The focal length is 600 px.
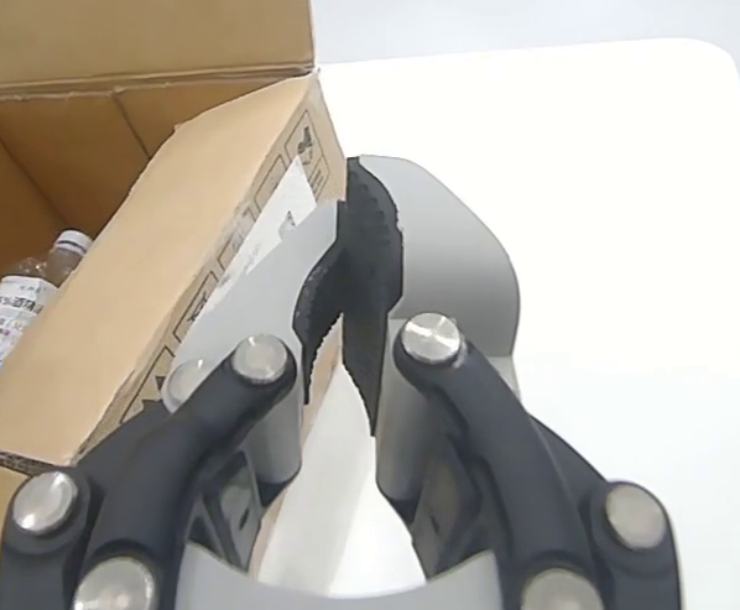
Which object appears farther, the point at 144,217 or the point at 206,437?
the point at 144,217

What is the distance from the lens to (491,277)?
0.10 m

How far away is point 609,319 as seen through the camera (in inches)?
14.38

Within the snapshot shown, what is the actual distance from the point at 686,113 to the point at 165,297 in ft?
1.38

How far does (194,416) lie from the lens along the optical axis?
79 millimetres

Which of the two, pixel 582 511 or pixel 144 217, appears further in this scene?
pixel 144 217

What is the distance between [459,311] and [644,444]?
263 millimetres

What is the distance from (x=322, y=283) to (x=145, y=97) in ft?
1.02

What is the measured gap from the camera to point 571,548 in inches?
2.63

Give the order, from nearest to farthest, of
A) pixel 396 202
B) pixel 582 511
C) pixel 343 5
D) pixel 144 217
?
pixel 582 511 < pixel 396 202 < pixel 144 217 < pixel 343 5

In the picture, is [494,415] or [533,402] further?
[533,402]

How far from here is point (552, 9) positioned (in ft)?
5.49

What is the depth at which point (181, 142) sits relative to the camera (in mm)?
325

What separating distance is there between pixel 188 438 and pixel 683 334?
0.34 metres

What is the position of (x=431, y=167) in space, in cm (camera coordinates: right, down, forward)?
(4.8, -11.3, 48.4)

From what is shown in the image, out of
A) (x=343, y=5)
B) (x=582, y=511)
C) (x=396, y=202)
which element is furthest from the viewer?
(x=343, y=5)

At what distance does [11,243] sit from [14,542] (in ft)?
1.56

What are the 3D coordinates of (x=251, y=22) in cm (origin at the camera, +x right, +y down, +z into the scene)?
(-6.9, -15.7, 31.1)

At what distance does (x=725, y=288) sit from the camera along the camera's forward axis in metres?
0.36

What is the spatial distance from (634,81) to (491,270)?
474 mm

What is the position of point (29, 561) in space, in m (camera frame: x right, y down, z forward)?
(-0.037, 0.027, 0.066)

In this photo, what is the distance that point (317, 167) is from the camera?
1.069 ft

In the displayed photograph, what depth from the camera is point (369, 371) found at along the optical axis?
0.12 m
